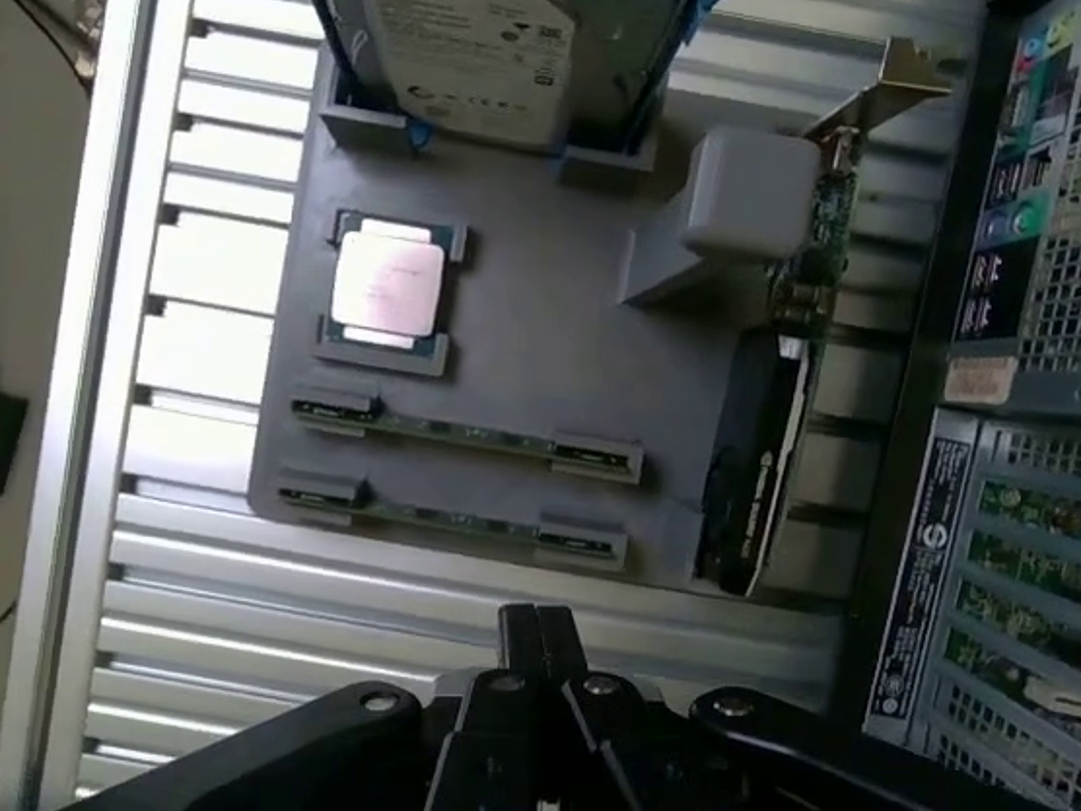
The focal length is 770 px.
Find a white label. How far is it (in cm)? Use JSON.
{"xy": [479, 34], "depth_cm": 22.4}
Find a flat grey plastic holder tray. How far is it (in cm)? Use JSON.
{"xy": [498, 277], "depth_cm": 32.4}
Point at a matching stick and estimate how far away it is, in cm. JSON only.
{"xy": [450, 516], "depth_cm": 32.2}
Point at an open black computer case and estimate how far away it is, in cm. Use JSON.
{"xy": [1023, 179], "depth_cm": 28.5}
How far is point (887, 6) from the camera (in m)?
0.324
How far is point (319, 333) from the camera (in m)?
0.316
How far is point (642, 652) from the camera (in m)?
0.338
